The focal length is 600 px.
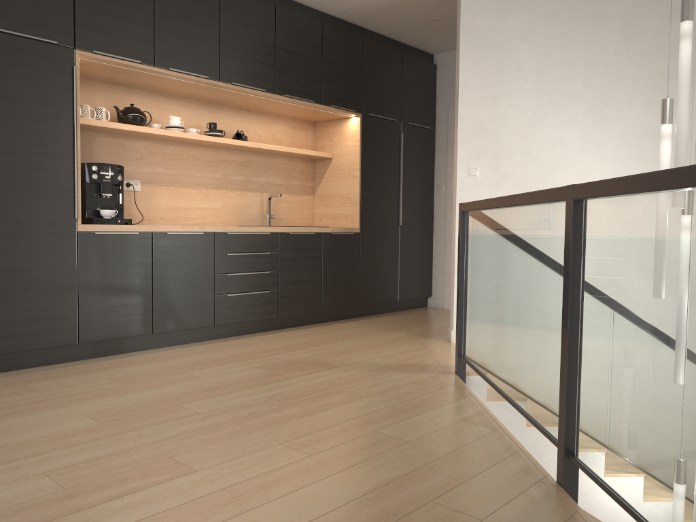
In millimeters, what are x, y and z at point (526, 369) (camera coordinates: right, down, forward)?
(717, 435, 2421)

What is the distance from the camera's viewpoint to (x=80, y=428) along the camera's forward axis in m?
2.52

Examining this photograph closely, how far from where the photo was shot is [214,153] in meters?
5.08

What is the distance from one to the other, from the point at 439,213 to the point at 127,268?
3.53 metres

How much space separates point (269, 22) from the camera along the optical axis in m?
4.69

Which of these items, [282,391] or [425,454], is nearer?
[425,454]

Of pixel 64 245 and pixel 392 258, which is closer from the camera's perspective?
pixel 64 245

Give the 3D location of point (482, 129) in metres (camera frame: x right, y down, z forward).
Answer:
(0.99, -0.97, 4.43)

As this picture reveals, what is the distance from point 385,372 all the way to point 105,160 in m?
2.56

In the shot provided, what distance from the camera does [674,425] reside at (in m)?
1.41

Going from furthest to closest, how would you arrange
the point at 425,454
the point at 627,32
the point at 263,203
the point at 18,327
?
the point at 263,203, the point at 627,32, the point at 18,327, the point at 425,454

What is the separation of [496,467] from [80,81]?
12.3 ft

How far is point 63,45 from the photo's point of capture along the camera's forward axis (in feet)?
11.7

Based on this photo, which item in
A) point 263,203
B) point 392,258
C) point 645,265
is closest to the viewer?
point 645,265

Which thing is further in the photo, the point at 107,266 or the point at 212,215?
the point at 212,215

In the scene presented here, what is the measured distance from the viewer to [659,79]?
447 centimetres

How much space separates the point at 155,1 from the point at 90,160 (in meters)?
1.19

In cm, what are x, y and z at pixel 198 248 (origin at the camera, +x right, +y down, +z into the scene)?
(-107, -9, 431)

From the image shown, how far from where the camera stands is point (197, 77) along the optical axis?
424 cm

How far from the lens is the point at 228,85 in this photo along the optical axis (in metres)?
4.44

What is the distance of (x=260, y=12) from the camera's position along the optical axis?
4.62 metres

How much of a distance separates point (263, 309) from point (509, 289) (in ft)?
8.39

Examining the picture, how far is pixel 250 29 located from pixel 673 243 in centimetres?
388
